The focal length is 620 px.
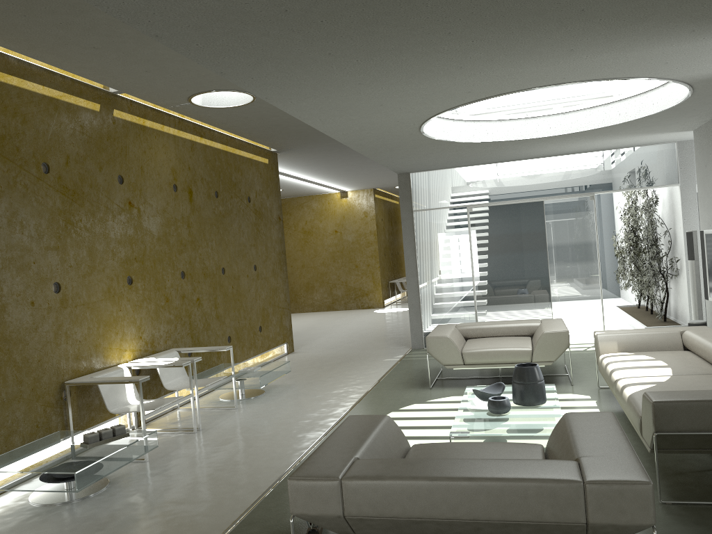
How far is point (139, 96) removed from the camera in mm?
6274

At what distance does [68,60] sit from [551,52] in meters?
3.80

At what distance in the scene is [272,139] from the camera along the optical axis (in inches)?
355

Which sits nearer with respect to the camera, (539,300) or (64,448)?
(64,448)

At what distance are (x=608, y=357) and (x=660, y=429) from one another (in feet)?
7.16

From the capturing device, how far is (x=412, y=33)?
11.1ft

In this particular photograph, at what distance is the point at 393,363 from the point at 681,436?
518 cm

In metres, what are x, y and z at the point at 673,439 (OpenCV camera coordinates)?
(1.78, 0.97, 3.45)

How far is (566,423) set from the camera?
316cm

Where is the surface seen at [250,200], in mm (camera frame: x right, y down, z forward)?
(-1545, -974, 9044)

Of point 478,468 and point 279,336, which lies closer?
point 478,468

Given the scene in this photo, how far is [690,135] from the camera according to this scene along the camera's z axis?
26.2 ft

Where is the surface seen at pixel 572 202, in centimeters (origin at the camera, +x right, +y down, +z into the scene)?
(308, -92, 878)

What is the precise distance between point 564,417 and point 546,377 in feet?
11.9

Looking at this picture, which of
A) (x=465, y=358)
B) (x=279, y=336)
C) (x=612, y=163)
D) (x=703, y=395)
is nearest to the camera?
(x=703, y=395)

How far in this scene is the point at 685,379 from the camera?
441 centimetres

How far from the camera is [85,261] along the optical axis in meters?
5.52

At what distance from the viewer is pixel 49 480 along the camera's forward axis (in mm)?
4117

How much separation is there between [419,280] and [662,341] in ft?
13.9

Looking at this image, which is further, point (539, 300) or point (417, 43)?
point (539, 300)

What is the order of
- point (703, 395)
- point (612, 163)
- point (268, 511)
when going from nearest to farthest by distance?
point (703, 395) → point (268, 511) → point (612, 163)

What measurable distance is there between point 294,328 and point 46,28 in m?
9.86

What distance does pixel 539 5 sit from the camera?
10.3ft
